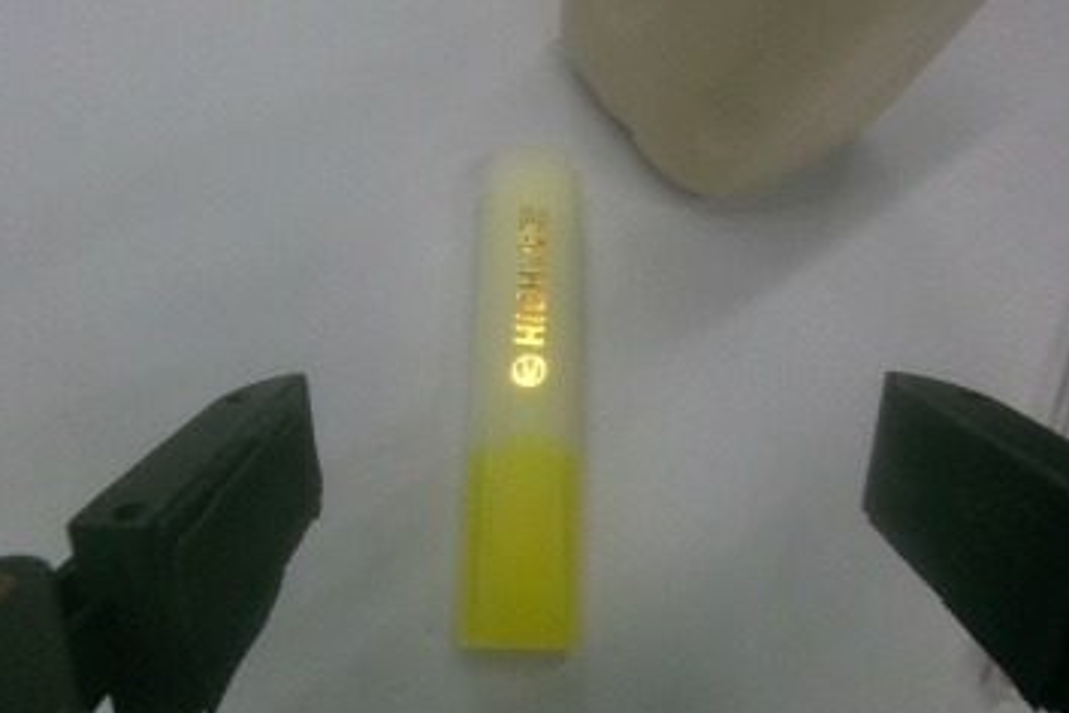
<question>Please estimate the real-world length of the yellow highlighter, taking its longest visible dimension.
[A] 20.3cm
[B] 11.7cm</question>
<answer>B</answer>
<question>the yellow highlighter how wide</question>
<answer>2.3cm</answer>
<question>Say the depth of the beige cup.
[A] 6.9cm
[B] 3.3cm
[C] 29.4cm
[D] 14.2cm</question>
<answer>D</answer>
